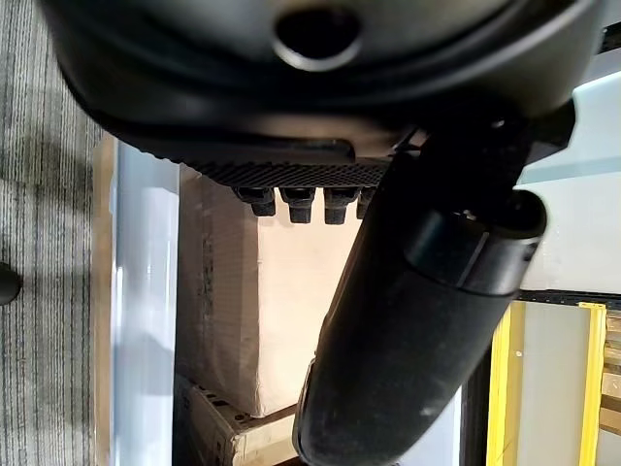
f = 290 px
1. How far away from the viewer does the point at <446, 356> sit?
The z-distance from the camera to the point at <446, 356> is 6.3 cm.
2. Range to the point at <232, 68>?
From where the picture was taken, the point at <232, 68> is about 4.7 cm away.
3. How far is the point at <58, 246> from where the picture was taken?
The point at <58, 246> is at a depth of 50.9 cm.
